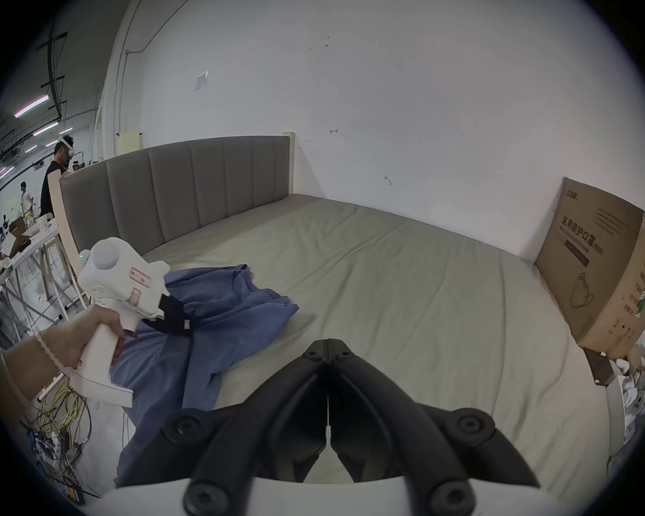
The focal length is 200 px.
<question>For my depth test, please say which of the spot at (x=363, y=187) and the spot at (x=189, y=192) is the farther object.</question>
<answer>the spot at (x=363, y=187)</answer>
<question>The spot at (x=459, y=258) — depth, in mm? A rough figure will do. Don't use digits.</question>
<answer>six hundred forty-one millimetres</answer>
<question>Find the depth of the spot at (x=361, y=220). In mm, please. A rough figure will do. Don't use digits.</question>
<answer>eight hundred sixty-eight millimetres</answer>
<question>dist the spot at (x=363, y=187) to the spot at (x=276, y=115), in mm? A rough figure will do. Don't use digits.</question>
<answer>seven hundred twenty-one millimetres</answer>
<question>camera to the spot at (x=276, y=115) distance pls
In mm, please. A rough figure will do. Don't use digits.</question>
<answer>one thousand fifty-five millimetres</answer>
